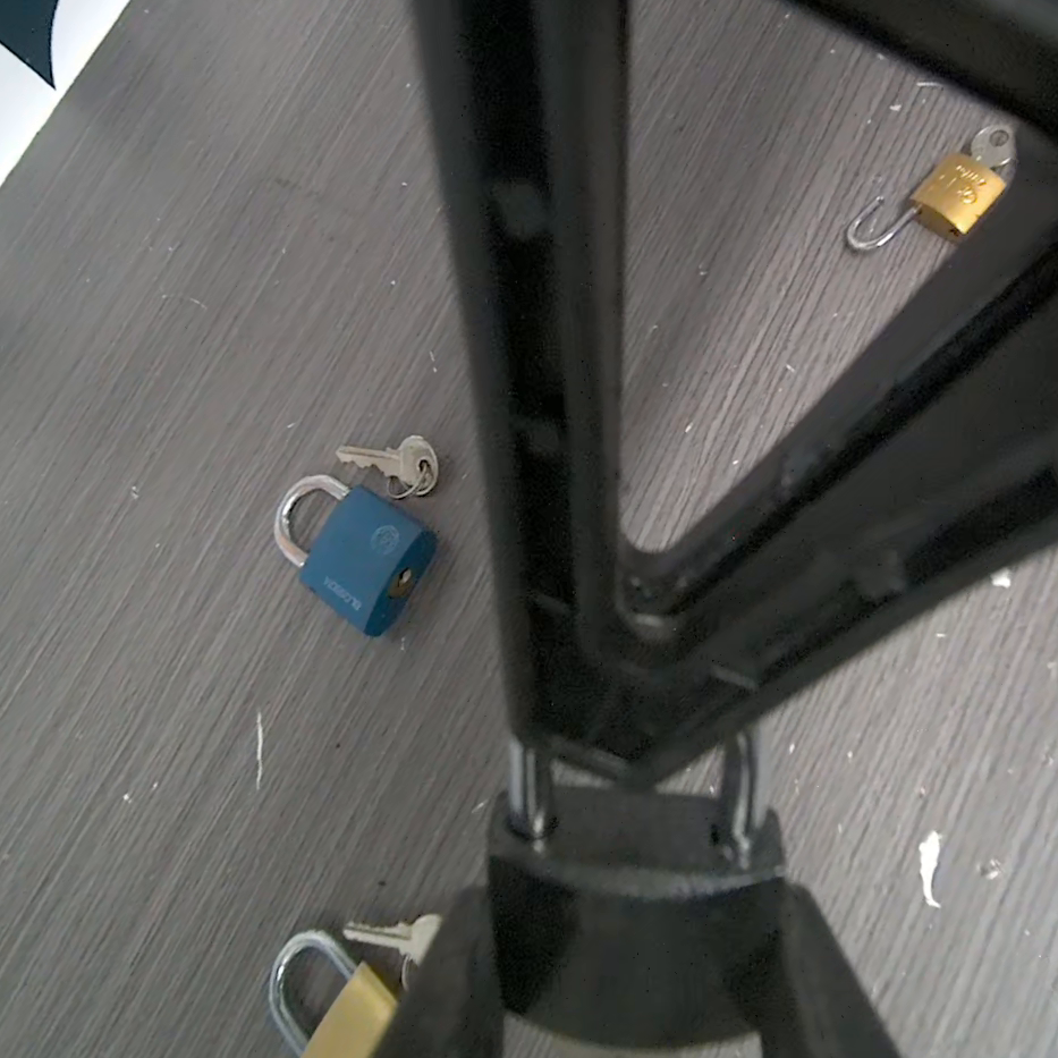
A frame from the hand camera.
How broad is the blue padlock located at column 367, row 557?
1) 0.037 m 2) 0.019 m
1

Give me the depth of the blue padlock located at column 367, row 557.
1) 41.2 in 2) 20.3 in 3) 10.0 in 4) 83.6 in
3

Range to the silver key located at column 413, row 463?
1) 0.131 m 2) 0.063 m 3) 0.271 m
3

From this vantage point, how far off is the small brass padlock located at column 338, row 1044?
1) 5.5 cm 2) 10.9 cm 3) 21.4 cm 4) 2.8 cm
3

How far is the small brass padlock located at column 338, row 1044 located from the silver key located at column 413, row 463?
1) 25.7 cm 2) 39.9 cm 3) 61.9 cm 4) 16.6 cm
4

